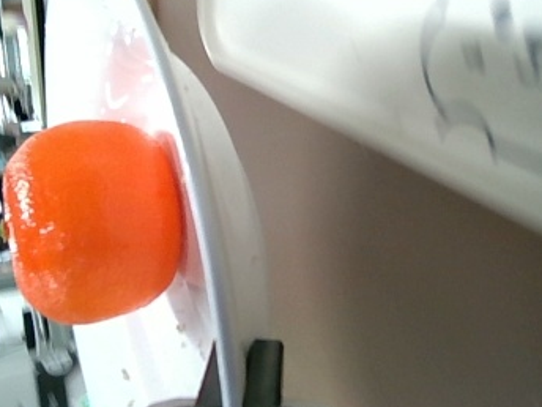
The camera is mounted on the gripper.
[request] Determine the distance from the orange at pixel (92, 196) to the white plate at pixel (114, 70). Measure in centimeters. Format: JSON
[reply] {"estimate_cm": 7.0}
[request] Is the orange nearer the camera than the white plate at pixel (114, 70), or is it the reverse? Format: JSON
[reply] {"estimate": "orange"}
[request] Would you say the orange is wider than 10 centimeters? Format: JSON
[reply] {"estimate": false}
